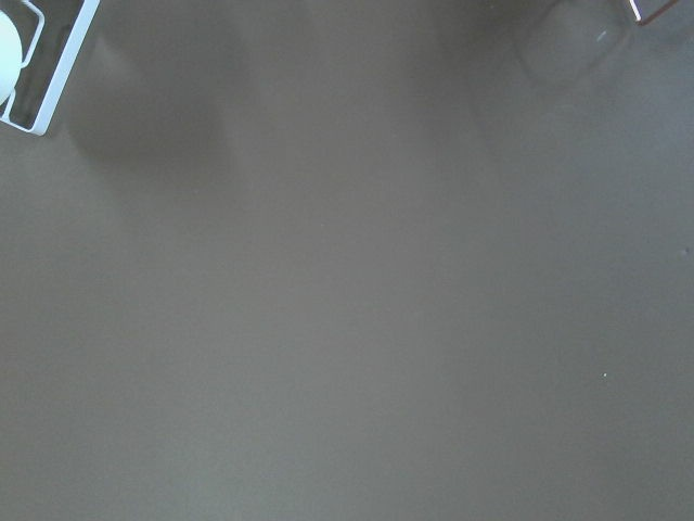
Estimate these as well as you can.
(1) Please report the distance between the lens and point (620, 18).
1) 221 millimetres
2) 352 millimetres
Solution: 2
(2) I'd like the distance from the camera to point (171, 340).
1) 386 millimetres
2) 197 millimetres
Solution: 1
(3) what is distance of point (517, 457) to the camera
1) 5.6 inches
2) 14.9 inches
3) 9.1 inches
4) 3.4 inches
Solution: 2
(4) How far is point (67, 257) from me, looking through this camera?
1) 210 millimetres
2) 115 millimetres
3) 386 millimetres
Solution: 3
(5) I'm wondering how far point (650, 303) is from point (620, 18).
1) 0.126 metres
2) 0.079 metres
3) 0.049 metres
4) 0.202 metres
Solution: 4
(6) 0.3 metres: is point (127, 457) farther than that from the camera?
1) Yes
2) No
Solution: 1
